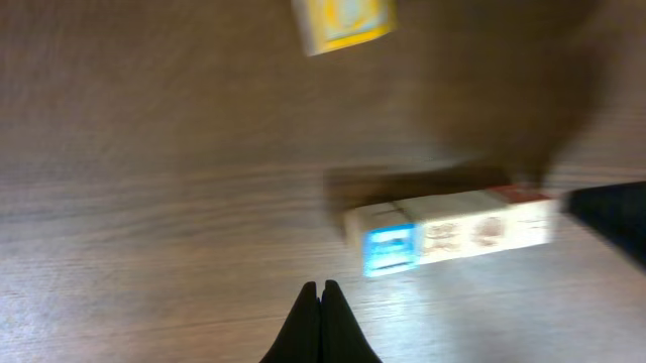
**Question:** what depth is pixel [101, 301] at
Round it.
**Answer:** 18cm

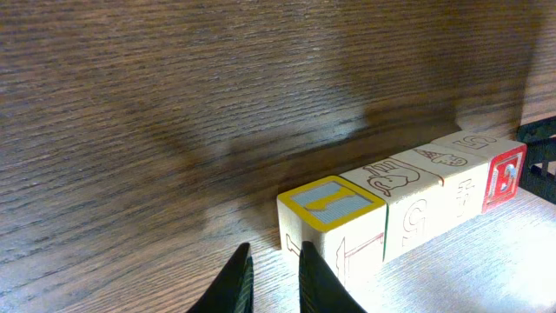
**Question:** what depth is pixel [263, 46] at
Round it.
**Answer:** 9cm

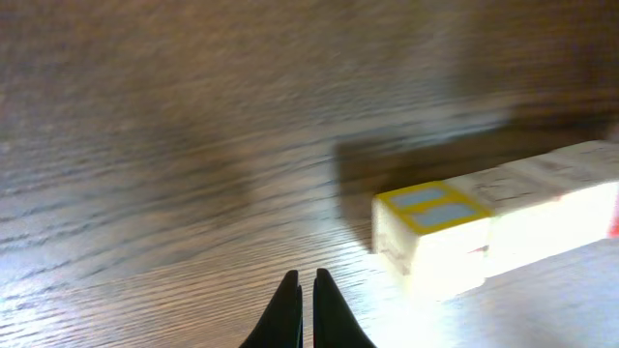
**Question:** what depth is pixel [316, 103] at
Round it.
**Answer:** 10cm

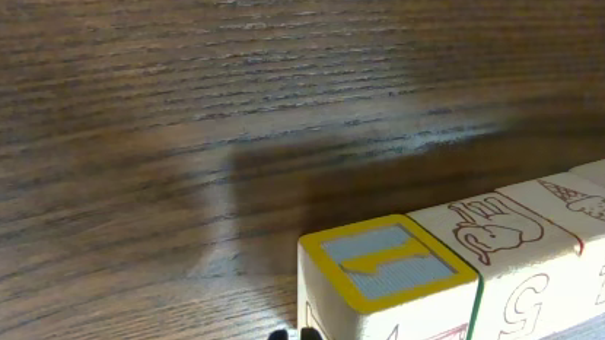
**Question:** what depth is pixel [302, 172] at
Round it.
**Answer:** 11cm

